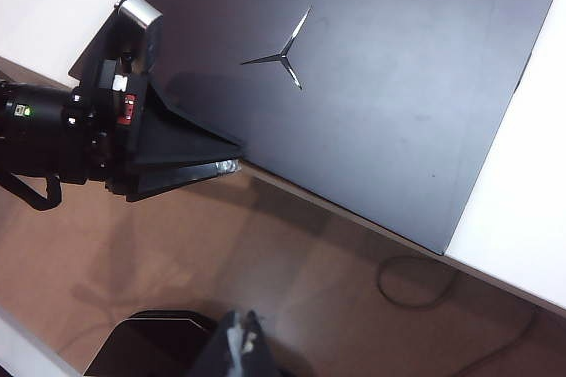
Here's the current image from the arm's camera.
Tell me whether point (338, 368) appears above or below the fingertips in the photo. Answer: below
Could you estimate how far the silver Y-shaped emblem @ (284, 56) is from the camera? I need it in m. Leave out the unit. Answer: 0.395
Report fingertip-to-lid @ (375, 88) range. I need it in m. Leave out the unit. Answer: 0.295
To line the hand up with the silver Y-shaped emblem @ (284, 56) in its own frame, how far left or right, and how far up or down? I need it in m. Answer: right by 0.006 and down by 0.066
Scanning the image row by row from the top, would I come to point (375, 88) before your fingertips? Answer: yes
